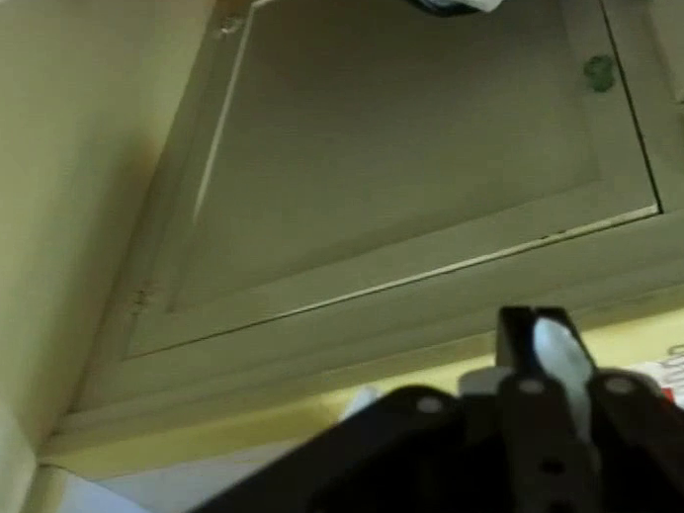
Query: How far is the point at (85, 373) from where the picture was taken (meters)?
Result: 0.758 meters.
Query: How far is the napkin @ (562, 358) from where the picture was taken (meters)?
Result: 0.137 meters.
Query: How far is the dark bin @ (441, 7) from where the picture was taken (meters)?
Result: 0.688 meters.
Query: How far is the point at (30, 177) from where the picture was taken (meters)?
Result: 0.784 meters.
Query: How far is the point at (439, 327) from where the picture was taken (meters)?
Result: 0.570 meters.
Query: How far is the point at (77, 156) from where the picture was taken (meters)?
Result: 0.856 meters.
